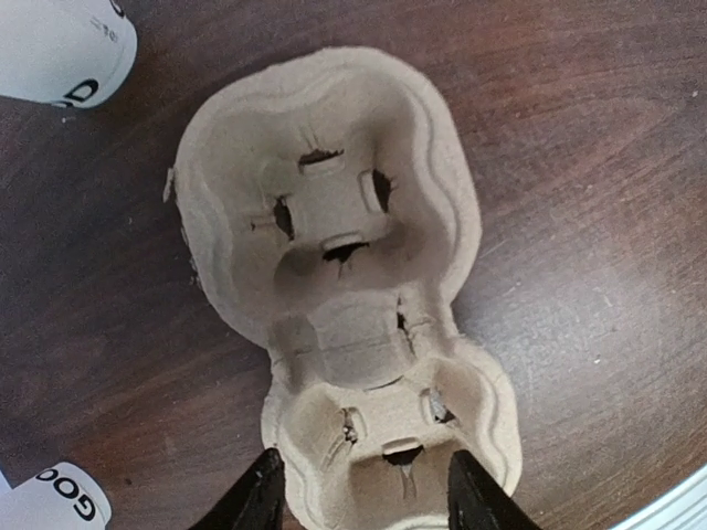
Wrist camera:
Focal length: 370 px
depth of the spot at (239, 379)	18.2 cm.
true distance the spot at (530, 139) to the spot at (471, 114)	3.2 cm.
real distance the spot at (452, 186) to the spot at (628, 477)	23.5 cm.
nearer the camera, the spot at (151, 434) or the spot at (530, 139)	The spot at (530, 139).
the spot at (471, 114) depth estimate	16.1 cm.
the spot at (628, 477)/the spot at (275, 301) closer to camera	The spot at (275, 301).
the spot at (452, 186) depth (from camera)	12.4 cm.
